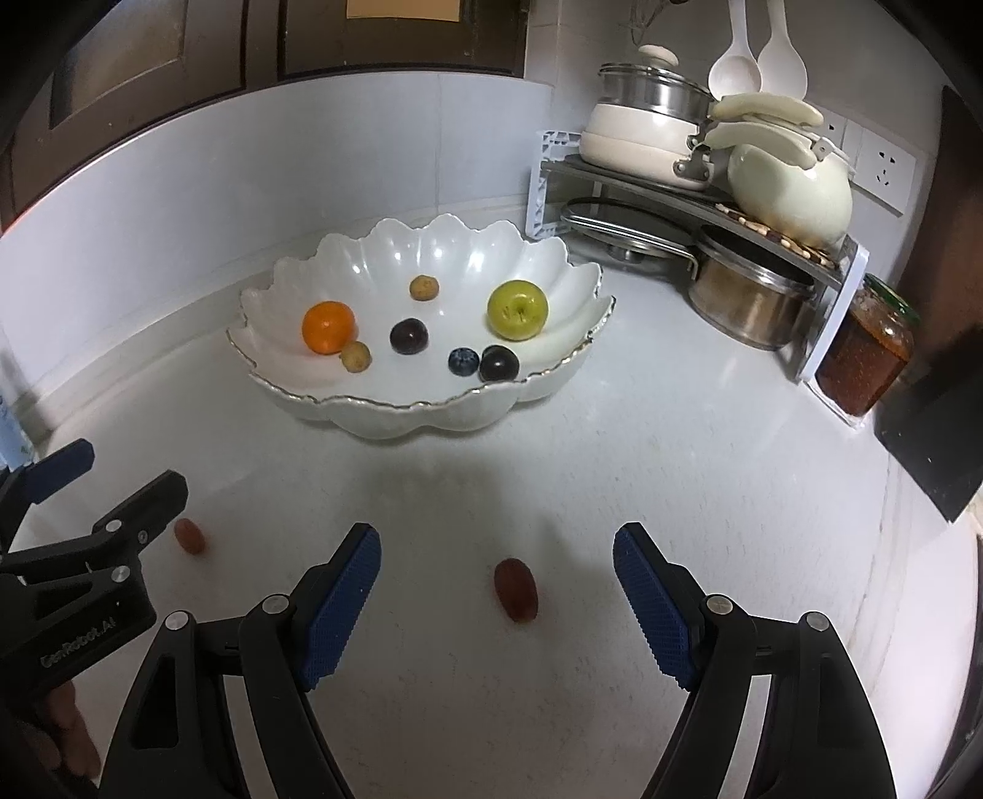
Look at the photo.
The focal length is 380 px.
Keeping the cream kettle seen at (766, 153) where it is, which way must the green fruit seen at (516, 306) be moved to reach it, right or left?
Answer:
Right
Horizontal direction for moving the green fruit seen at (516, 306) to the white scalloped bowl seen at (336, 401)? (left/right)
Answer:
Left
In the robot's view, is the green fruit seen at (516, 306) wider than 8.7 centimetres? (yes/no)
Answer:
No
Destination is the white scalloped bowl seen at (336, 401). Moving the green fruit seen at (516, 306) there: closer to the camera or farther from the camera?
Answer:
Closer
